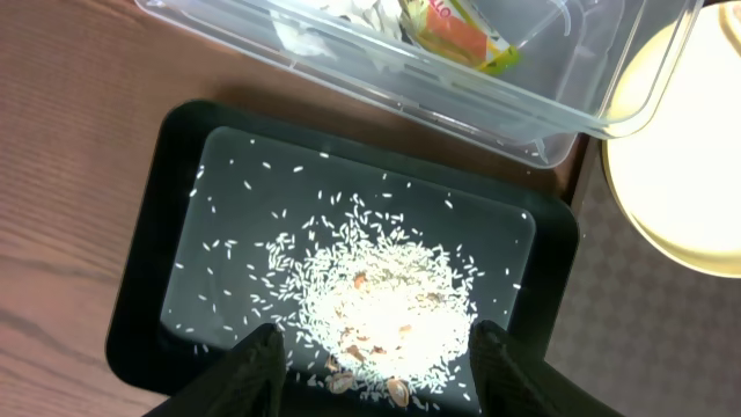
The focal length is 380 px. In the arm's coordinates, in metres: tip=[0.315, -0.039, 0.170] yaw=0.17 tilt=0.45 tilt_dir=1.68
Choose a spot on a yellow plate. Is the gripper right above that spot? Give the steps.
Yellow plate: at (673, 166)
Going straight down, the gripper lands at: (364, 254)
Error right in the picture ≈ 0.223 m
Error up in the picture ≈ 0.065 m
Picture right, in the arm's axes = (cos(yaw), sin(yaw)) = (cos(0.17), sin(0.17)) = (0.986, 0.169)
Picture up, in the arm's axes = (-sin(yaw), cos(yaw)) = (-0.169, 0.986)
Move = error right · picture right + error up · picture up = 0.223 · (0.986, 0.169) + 0.065 · (-0.169, 0.986) = (0.209, 0.102) m
Goal = tip + move = (0.315, -0.039) + (0.209, 0.102) = (0.524, 0.063) m
Length of the move = √(0.209² + 0.102²) = 0.233 m
Lined up (within 0.02 m)? 0.233 ≥ 0.02, so no
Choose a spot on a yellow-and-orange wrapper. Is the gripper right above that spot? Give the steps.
Yellow-and-orange wrapper: at (446, 24)
Going straight down, the gripper lands at: (364, 254)
Error right in the picture ≈ 0.053 m
Error up in the picture ≈ 0.157 m
Picture right, in the arm's axes = (cos(yaw), sin(yaw)) = (cos(0.17), sin(0.17)) = (0.986, 0.169)
Picture up, in the arm's axes = (-sin(yaw), cos(yaw)) = (-0.169, 0.986)
Move = error right · picture right + error up · picture up = 0.053 · (0.986, 0.169) + 0.157 · (-0.169, 0.986) = (0.026, 0.164) m
Goal = tip + move = (0.315, -0.039) + (0.026, 0.164) = (0.341, 0.125) m
Length of the move = √(0.026² + 0.164²) = 0.166 m
Lined up (within 0.02 m)? 0.166 ≥ 0.02, so no
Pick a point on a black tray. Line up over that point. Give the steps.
Black tray: at (155, 363)
Going straight down, the gripper lands at: (364, 254)
Error right in the picture ≈ -0.146 m
Error up in the picture ≈ -0.076 m
Picture right, in the arm's axes = (cos(yaw), sin(yaw)) = (cos(0.17), sin(0.17)) = (0.986, 0.169)
Picture up, in the arm's axes = (-sin(yaw), cos(yaw)) = (-0.169, 0.986)
Move = error right · picture right + error up · picture up = -0.146 · (0.986, 0.169) + (-0.076) · (-0.169, 0.986) = (-0.131, -0.100) m
Goal = tip + move = (0.315, -0.039) + (-0.131, -0.100) = (0.184, -0.139) m
Length of the move = √((-0.131)² + (-0.100)²) = 0.165 m
Already lined up (within 0.02 m)? 0.165 ≥ 0.02, so no
